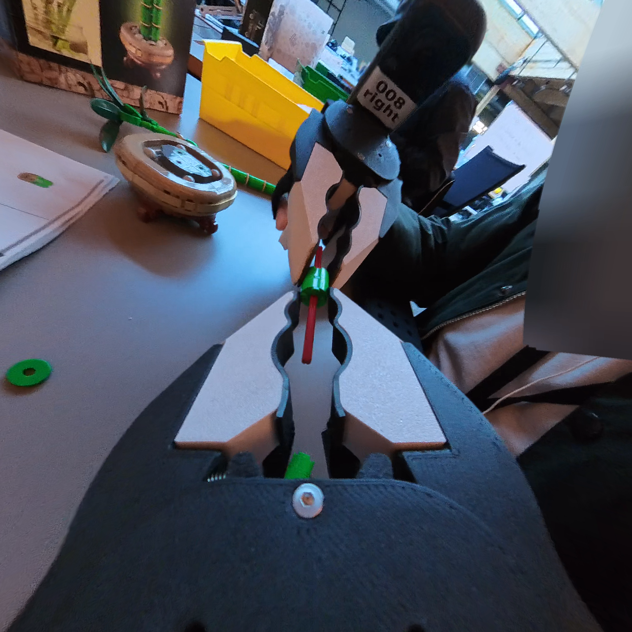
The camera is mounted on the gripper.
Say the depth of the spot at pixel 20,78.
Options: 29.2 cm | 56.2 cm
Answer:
29.2 cm
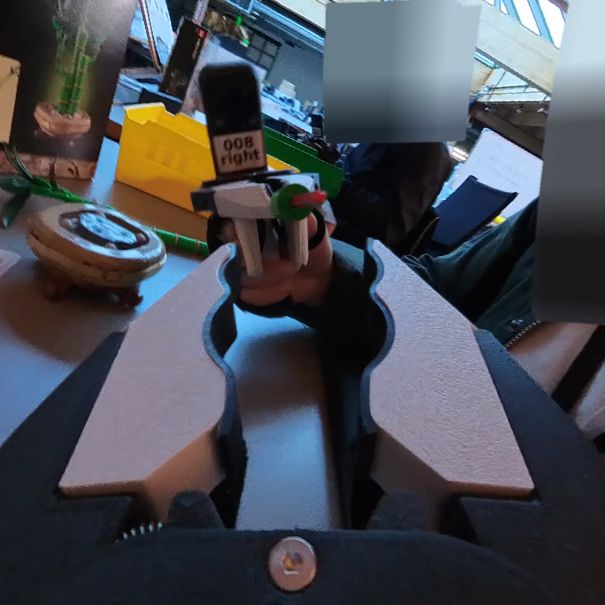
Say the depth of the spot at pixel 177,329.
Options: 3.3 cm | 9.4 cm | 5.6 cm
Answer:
9.4 cm
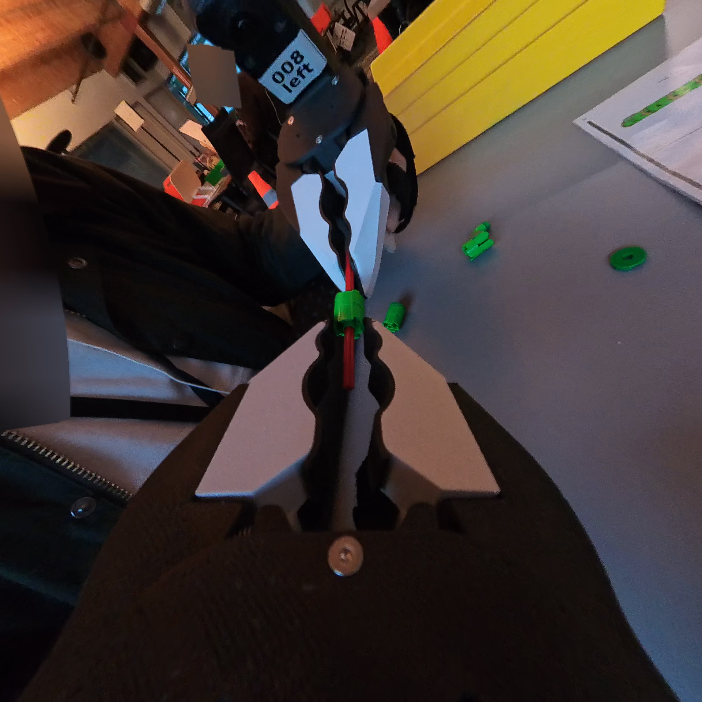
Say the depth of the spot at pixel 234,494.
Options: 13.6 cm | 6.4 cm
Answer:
6.4 cm
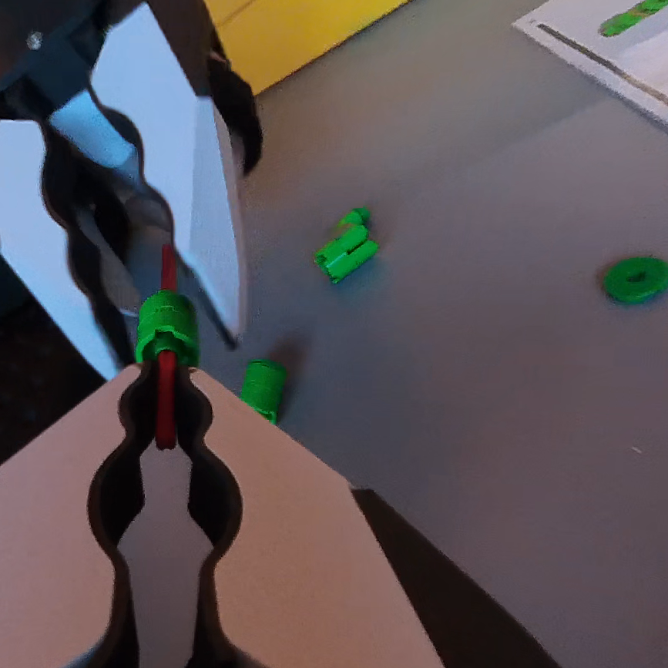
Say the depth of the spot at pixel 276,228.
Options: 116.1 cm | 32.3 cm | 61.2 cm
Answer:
32.3 cm
